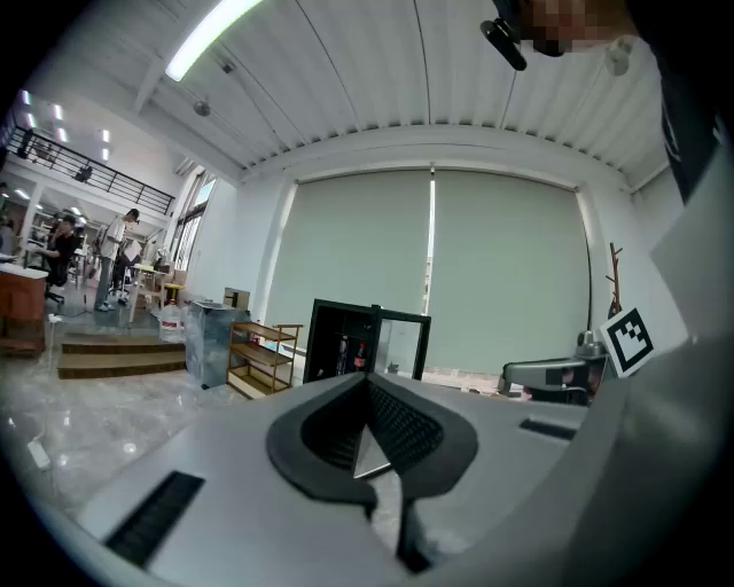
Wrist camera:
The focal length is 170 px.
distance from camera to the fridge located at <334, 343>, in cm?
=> Looks like 111.1 cm.
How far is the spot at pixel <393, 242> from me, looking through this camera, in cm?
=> About 161.2 cm.
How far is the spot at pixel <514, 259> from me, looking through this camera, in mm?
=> About 1255 mm from the camera.
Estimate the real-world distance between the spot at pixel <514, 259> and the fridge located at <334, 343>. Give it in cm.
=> It's about 166.4 cm.
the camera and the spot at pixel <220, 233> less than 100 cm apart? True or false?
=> False
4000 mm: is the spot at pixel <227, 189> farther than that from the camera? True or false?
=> False
